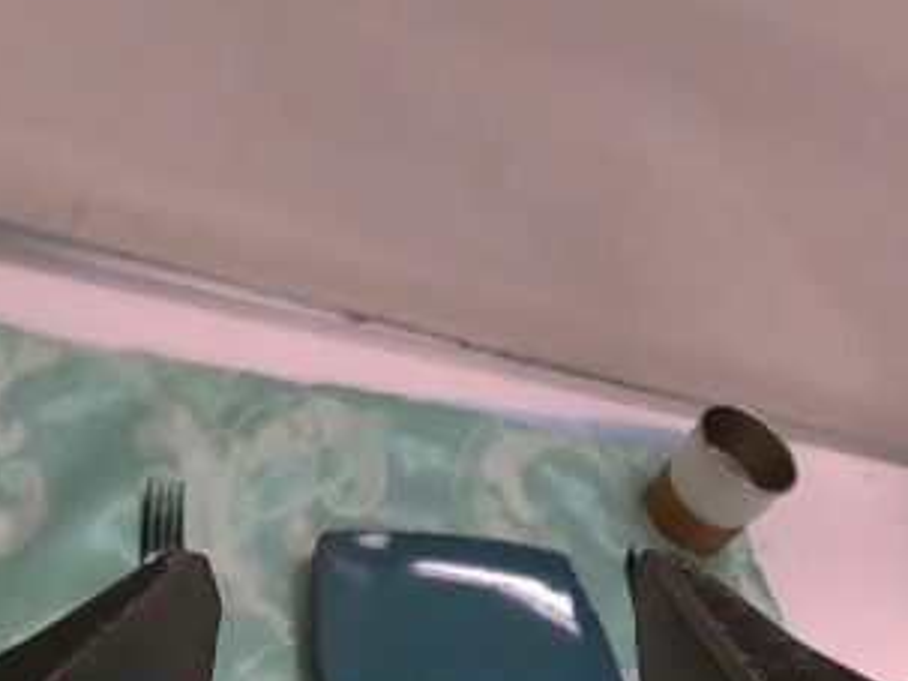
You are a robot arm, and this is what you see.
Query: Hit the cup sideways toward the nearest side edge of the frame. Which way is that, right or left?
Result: right
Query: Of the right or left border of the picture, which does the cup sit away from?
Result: left
